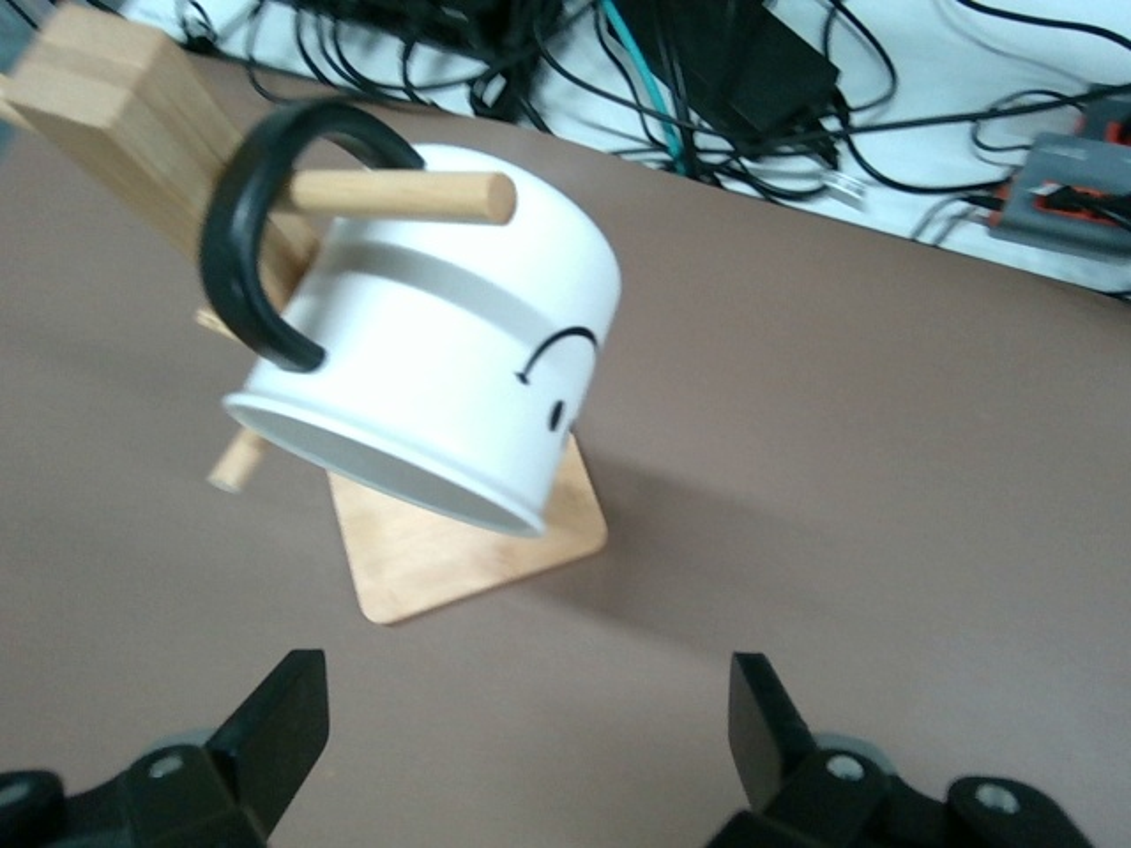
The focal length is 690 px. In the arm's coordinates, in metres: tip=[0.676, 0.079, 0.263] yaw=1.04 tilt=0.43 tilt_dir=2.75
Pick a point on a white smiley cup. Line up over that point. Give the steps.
White smiley cup: at (430, 354)
Where the gripper would land: (585, 677)
Offset right in the image ≈ -0.021 m
Offset up in the image ≈ 0.077 m
Image right, in the arm's axes = (cos(yaw), sin(yaw)) = (cos(1.04), sin(1.04)) = (0.506, 0.862)
Image up, in the arm's axes = (-sin(yaw), cos(yaw)) = (-0.862, 0.506)
Move = offset right × image right + offset up × image up = -0.021 × (0.506, 0.862) + 0.077 × (-0.862, 0.506) = (-0.077, 0.021) m
Goal = tip + move = (0.676, 0.079) + (-0.077, 0.021) = (0.599, 0.100) m
Distance to move = √((-0.077)² + 0.021²) = 0.080 m
Lined up before the move (within 0.02 m)? 0.080 ≥ 0.02, so no
